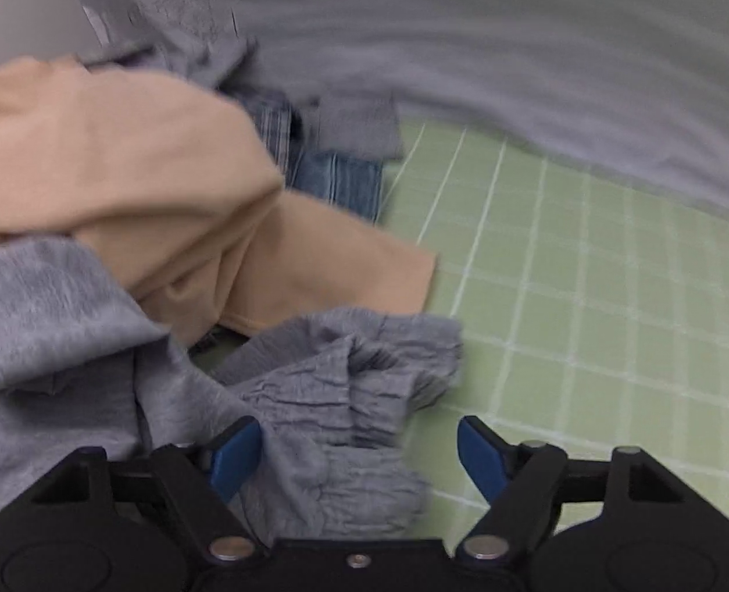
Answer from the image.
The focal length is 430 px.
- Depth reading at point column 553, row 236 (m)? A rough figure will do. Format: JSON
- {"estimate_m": 0.28}
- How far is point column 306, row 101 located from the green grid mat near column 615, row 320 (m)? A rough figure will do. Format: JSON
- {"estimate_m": 0.34}
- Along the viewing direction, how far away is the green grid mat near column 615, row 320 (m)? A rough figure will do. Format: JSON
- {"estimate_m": 0.24}
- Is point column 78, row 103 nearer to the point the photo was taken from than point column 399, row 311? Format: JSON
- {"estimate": true}
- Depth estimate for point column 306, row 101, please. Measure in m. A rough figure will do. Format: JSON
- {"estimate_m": 0.40}
